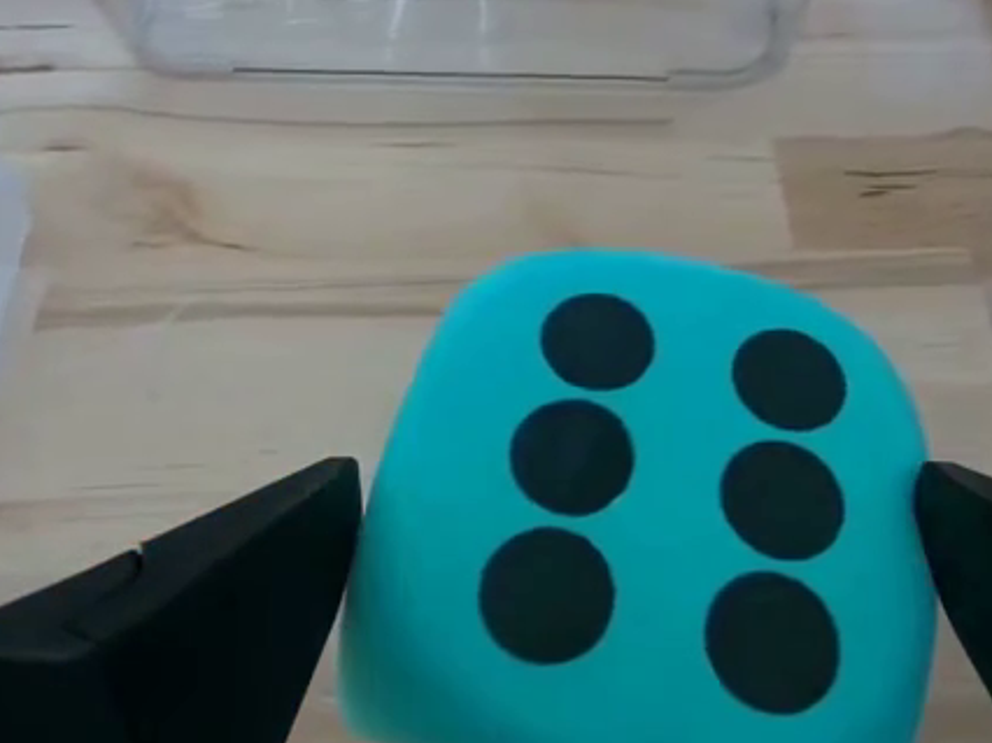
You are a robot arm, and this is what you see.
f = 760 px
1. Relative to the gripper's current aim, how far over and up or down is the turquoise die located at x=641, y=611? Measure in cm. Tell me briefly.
Just 0.1 cm to the left and 0.7 cm down.
